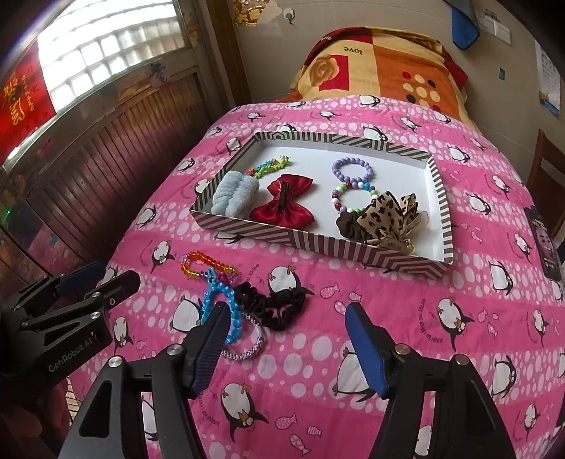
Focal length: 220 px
(1) From this vantage point, how far off is the spot at (312,413)? Reply in plain English.
Solution: 15 cm from the camera.
(2) In terms of distance from the camera, does the spot at (401,296) exceed the spot at (323,224)?
Solution: no
(3) I need to know: is the spot at (305,176) nearer the camera than the spot at (316,303) is?
Solution: no
(4) Measure how far the spot at (323,224) and the spot at (387,314) are from each other. Reply in plain English.
Solution: About 13 cm apart.
